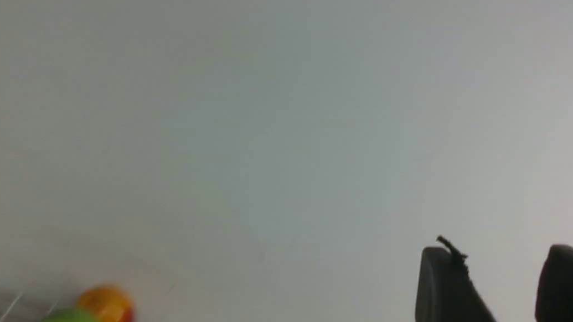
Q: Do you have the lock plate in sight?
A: no
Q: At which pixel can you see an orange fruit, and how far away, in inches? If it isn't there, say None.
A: (106,310), 20.9 inches
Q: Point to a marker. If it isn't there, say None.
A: None
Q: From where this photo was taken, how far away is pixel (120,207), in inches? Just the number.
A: 20.7
